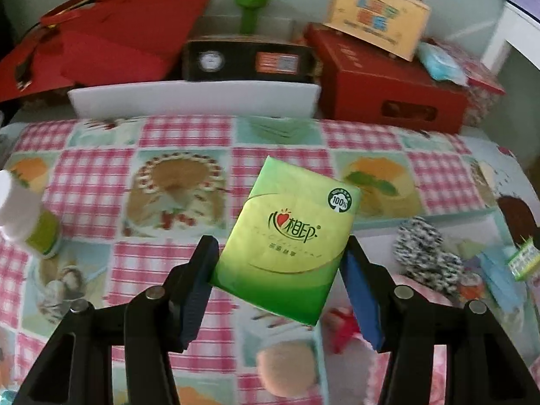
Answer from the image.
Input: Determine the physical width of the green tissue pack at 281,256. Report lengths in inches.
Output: 2 in
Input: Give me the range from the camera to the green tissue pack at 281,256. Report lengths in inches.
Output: 4 in
